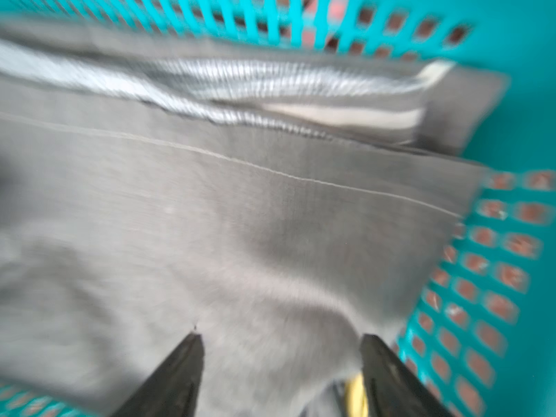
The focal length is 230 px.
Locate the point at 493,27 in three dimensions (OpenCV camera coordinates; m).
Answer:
(0.070, -0.055, 0.075)

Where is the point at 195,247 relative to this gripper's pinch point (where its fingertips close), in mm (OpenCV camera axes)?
(-46, -31, 32)

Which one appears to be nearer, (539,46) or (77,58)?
(539,46)

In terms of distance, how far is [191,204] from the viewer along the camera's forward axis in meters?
0.120

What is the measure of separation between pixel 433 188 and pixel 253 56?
9.6 cm

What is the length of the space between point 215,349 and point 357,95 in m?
0.143

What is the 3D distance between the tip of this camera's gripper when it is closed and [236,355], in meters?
0.053

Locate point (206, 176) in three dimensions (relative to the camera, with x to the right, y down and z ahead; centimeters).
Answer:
(-3.5, -1.5, 11.6)

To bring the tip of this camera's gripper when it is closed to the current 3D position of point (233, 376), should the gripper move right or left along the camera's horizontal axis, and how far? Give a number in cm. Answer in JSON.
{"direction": "left", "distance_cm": 2.7}

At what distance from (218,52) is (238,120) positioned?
0.092ft

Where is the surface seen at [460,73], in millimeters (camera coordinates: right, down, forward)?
(70, -48, 89)

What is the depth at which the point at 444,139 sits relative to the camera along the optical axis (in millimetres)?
103

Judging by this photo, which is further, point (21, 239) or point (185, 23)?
point (21, 239)

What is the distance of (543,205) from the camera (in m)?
0.074

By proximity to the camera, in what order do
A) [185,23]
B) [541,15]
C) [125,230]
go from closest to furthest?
1. [541,15]
2. [185,23]
3. [125,230]

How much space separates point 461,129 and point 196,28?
4.84 inches

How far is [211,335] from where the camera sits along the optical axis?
0.133m

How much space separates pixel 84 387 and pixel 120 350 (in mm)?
27

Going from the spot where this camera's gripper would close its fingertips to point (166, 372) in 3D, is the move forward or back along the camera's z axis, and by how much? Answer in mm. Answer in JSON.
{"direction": "back", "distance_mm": 23}

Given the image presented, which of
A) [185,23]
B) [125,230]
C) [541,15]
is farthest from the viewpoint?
[125,230]

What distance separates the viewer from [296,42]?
0.103 meters

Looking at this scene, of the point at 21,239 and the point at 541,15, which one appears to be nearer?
the point at 541,15

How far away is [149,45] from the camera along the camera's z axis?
0.110 m

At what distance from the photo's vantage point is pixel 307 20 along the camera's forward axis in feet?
0.306

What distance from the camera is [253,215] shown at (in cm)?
12.0

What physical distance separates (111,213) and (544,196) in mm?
183

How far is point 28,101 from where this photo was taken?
0.405 ft
